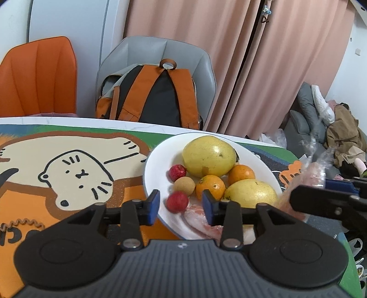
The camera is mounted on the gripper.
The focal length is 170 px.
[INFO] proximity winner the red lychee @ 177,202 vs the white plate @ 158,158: The red lychee
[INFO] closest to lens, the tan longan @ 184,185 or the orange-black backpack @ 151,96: The tan longan
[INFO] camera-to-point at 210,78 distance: 61.5 centimetres
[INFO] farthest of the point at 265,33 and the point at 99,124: The point at 265,33
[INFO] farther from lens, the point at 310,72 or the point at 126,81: The point at 310,72
